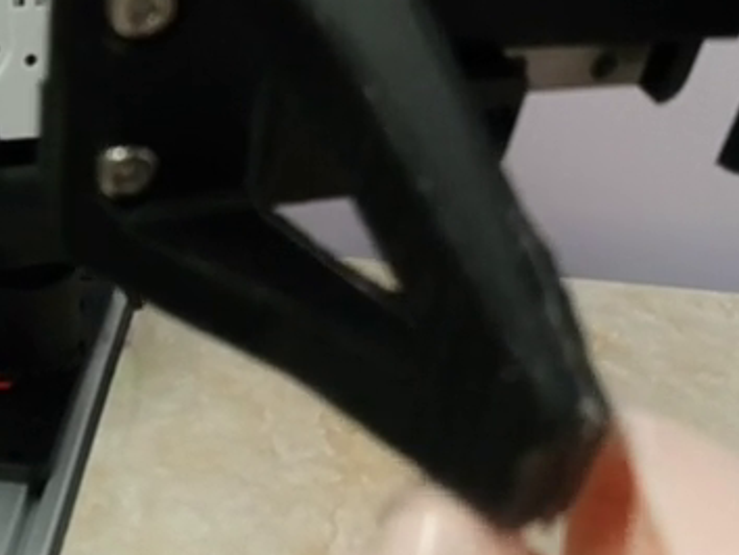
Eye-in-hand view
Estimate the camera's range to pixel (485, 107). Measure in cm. 15.5 cm.
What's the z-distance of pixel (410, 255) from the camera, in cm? Pixel (410, 255) sits about 8.4 cm away.
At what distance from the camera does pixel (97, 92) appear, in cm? Its depth is about 11.2 cm.
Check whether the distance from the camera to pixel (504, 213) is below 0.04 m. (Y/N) N.
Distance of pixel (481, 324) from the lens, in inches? Depth: 3.1 in.
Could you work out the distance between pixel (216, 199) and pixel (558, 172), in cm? Roughly 68.9 cm.
